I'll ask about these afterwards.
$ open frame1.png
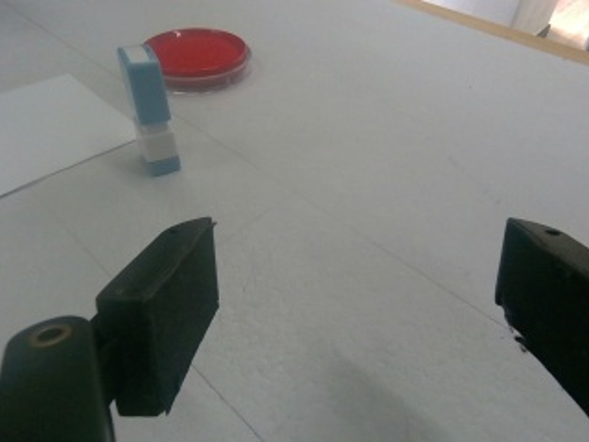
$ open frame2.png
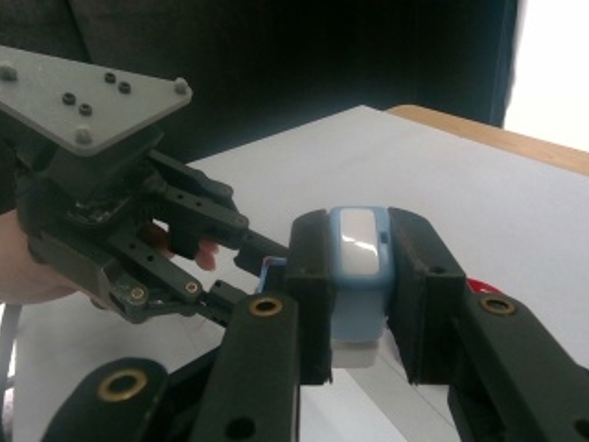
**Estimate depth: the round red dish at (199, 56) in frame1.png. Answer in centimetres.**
29.1

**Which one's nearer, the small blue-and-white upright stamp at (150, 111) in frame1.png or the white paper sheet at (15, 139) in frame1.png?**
small blue-and-white upright stamp

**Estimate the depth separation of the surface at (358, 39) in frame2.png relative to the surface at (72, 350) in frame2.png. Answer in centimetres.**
106.9

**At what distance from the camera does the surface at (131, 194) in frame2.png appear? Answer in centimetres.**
19.3

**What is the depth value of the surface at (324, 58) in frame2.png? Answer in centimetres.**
133.7

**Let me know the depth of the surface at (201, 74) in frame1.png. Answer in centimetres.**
26.8

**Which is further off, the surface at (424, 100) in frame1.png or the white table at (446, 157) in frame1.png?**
surface at (424, 100) in frame1.png

